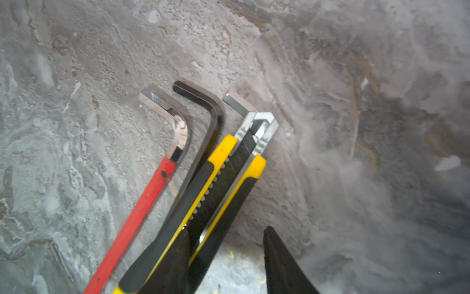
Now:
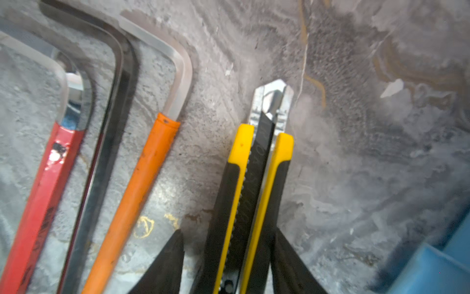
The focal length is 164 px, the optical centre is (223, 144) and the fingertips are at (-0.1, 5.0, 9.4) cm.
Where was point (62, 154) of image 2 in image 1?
[164, 178]
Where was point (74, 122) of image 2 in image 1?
[176, 157]
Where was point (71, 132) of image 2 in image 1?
[172, 163]
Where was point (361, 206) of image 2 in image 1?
[420, 278]
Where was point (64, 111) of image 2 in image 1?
[173, 149]
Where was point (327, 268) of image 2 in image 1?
out of view
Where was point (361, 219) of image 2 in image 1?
[421, 293]
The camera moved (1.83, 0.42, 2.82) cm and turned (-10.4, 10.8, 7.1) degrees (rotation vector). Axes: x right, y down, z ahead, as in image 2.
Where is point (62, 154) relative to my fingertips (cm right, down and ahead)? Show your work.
Same point in image 1: (164, 178)
Lens distortion: small
Without the rotation = (164, 178) rotated by (10.4, -10.8, -7.1) degrees = (132, 159)
Disparity in x = 132 - 62 = 70 px
Pixels from centre = 132 - 223 = -91 px
Depth = (focal length * move right - pixels from centre * move ahead) / disparity = (164 * 1.83 - (-91) * 2.82) / 70 = (300.12 - (-256.62)) / 70 = 556.74 / 70 = 8.0 cm
Right of the camera = (x - centre x) * depth / focal length = (62 - 223) * 8.0 / 164 = -7.9 cm
Down from the camera = (y - centre y) * depth / focal length = (154 - 144) * 8.0 / 164 = 0.5 cm
From the fingertips = (right, down, depth) - fingertips = (-7.9, 0.5, 8.0) - (-0.1, 5.0, 9.4) = (-7.8, -4.5, -1.4) cm
Between the fingers? no
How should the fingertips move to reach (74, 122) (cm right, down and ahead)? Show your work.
Same point in image 1: (176, 157)
Lens distortion: small
Without the rotation = (176, 157) rotated by (10.4, -10.8, -7.1) degrees = (141, 135)
Disparity in x = 141 - 74 = 67 px
Pixels from centre = 141 - 223 = -82 px
Depth = (focal length * move right - pixels from centre * move ahead) / disparity = (164 * 1.83 - (-82) * 2.82) / 67 = (300.12 - (-231.24)) / 67 = 531.36 / 67 = 7.9 cm
Right of the camera = (x - centre x) * depth / focal length = (74 - 223) * 7.9 / 164 = -7.2 cm
Down from the camera = (y - centre y) * depth / focal length = (122 - 144) * 7.9 / 164 = -1.1 cm
From the fingertips = (right, down, depth) - fingertips = (-7.2, -1.1, 7.9) - (-0.1, 5.0, 9.4) = (-7.1, -6.1, -1.5) cm
Between the fingers? no
